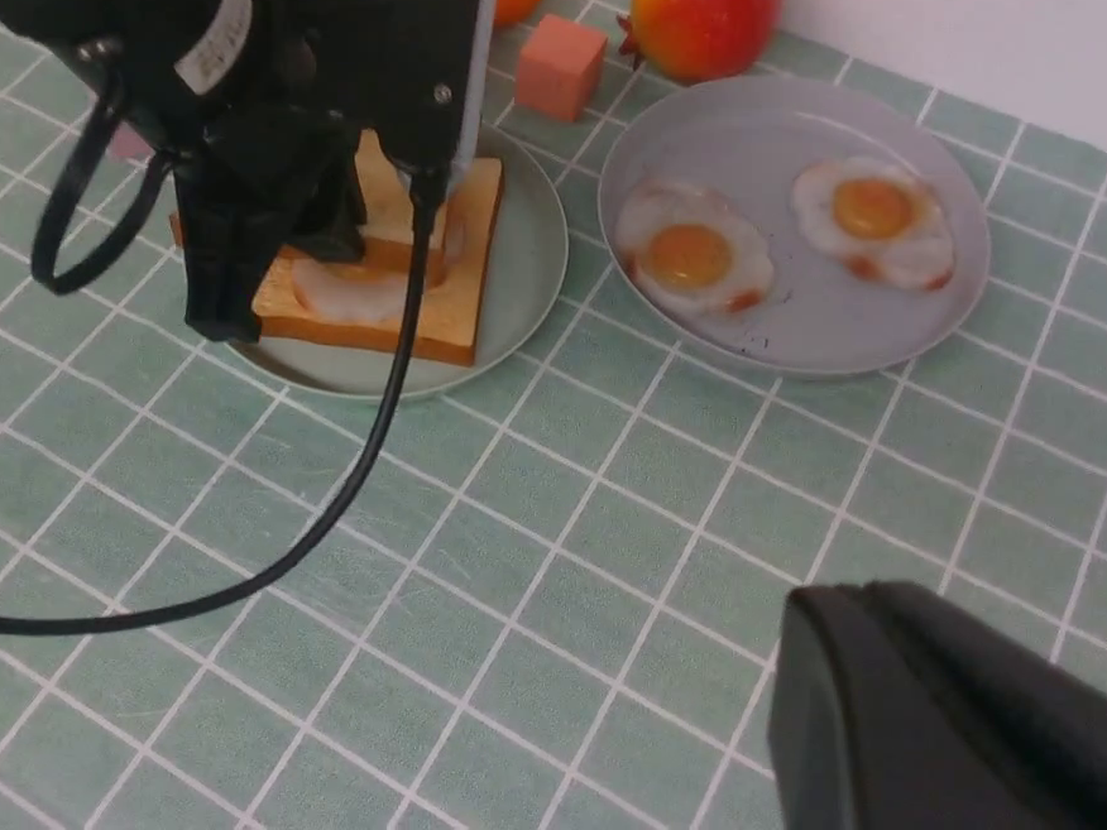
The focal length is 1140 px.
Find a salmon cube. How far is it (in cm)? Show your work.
Position in the image: (560, 57)
Edge pixels: (542, 113), (576, 21)
Apparent size = sqrt((576 - 542)^2 + (113 - 21)^2) = 98 px
Real size: about 5.0 cm
Distance = focal length * real size / apparent size = 1140 * 5.0 / 98 = 58.2 cm
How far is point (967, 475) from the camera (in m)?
0.510
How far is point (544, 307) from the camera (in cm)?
53.8
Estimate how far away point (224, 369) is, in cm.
53.8
